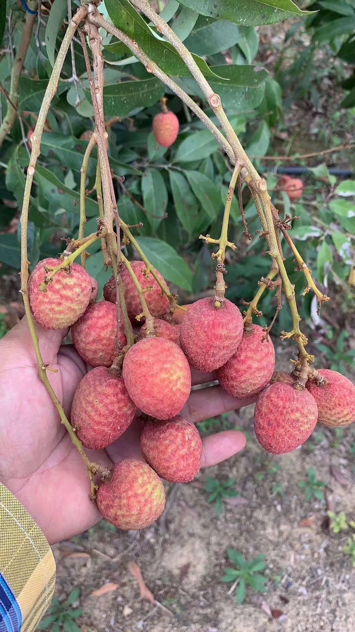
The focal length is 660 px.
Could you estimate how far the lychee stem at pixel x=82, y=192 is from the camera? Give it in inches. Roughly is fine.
14
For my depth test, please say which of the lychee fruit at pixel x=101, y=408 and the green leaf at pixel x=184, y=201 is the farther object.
green leaf
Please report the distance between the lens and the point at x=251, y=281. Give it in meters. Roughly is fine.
0.64
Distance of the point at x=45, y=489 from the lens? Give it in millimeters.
396
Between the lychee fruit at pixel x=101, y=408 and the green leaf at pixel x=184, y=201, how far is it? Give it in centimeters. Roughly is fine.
21
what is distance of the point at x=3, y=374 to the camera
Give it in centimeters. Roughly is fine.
37
